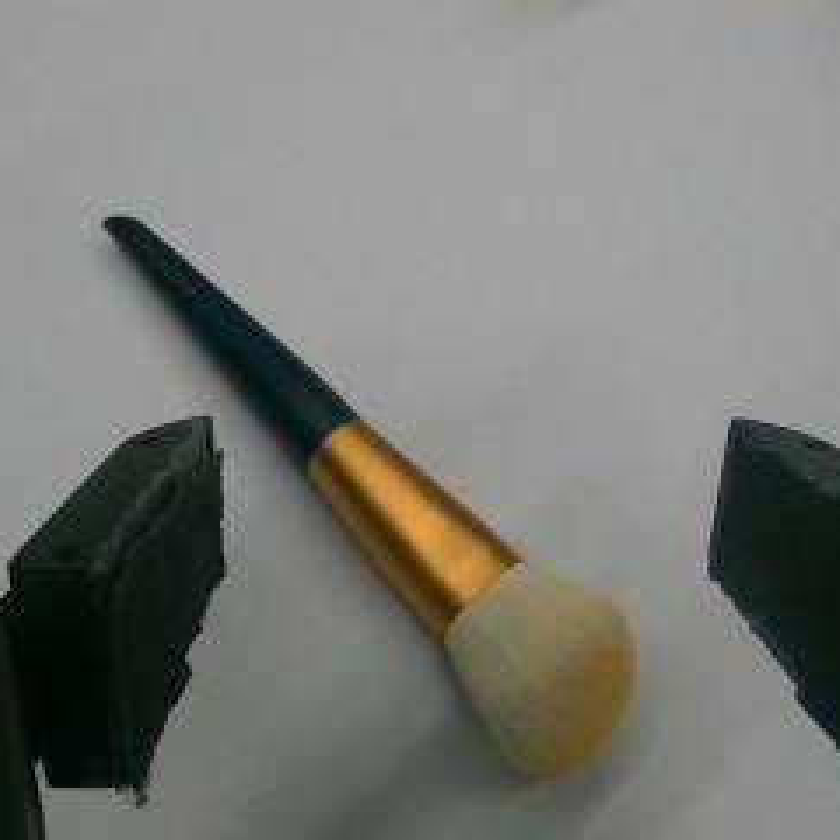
Taking depth into account, the dark brush handle at (306,411) and the gold ferrule at (442,554) are 4.6 centimetres apart.
To grasp the gold ferrule at (442,554), the gripper must open about 1.9 centimetres.
The nearer to the camera, of the makeup brush at (533,635) and the dark brush handle at (306,411), is the makeup brush.
The distance between the lens and the gold ferrule at (442,554) is 14.8 centimetres.
